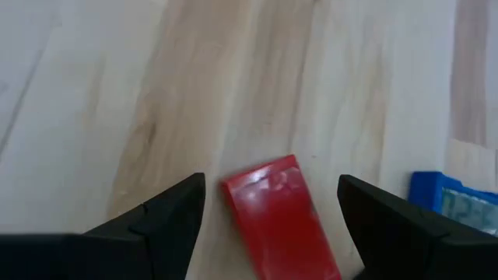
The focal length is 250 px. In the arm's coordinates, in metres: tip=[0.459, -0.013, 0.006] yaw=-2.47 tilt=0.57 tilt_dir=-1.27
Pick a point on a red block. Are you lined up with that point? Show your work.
Red block: pixel (278, 214)
Going straight down, the gripper lands at: (271, 184)
Gap right in the picture ≈ 0.002 m
Gap up in the picture ≈ -0.013 m
Picture right, in the arm's axes = (cos(yaw), sin(yaw)) = (cos(-2.47), sin(-2.47)) = (-0.783, -0.622)
Picture up, in the arm's axes = (-sin(yaw), cos(yaw)) = (0.622, -0.783)
Move = gap right · picture right + gap up · picture up = 0.002 · (-0.783, -0.622) + (-0.013) · (0.622, -0.783) = (-0.010, 0.009) m
Target = tip + move = (0.459, -0.013) + (-0.010, 0.009) = (0.449, -0.004) m
Length of the move = √((-0.010)² + 0.009²) = 0.013 m
Lined up (within 0.02 m)? 0.013 < 0.02, so yes
